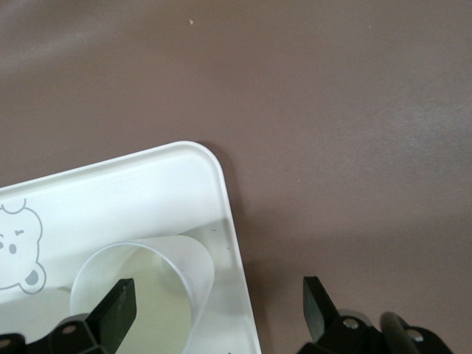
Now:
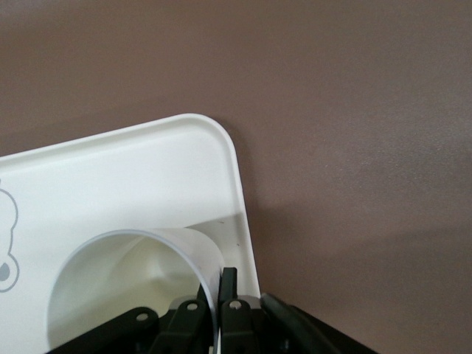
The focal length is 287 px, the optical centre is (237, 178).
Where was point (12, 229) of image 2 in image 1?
[38, 241]
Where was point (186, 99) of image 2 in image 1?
[179, 126]
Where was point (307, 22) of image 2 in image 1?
[278, 58]
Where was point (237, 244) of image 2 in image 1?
[227, 248]
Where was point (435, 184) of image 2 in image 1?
[388, 192]
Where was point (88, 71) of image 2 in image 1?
[94, 104]
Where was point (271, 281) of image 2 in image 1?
[257, 277]
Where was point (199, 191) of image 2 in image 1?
[194, 204]
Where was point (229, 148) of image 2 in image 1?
[217, 168]
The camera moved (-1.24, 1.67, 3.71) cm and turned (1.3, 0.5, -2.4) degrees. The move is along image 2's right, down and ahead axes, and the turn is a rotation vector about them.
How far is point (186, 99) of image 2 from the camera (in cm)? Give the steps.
Match in image 1: (179, 126)
Lens distortion: small
With the camera's turn undone = (179, 126) rotated by (-1.3, -0.5, 2.4) degrees = (179, 130)
Shift in y = 130 - 99 = 31 px
Pixels from centre = 130 - 178 = -48 px
Depth = (focal length · move down - pixels from centre · move ahead) / shift = (287 · 1.67 - (-48) · 3.71) / 31 = (479.29 - (-178.08)) / 31 = 657.37 / 31 = 21.2 cm
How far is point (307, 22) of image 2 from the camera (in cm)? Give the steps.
Match in image 1: (278, 58)
Lens distortion: small
With the camera's turn undone = (278, 58) rotated by (-1.3, -0.5, 2.4) degrees = (280, 67)
Shift in y = 67 - 22 = 45 px
Pixels from centre = 67 - 178 = -111 px
Depth = (focal length · move down - pixels from centre · move ahead) / shift = (287 · 1.67 - (-111) · 3.71) / 45 = (479.29 - (-411.81)) / 45 = 891.1 / 45 = 19.8 cm
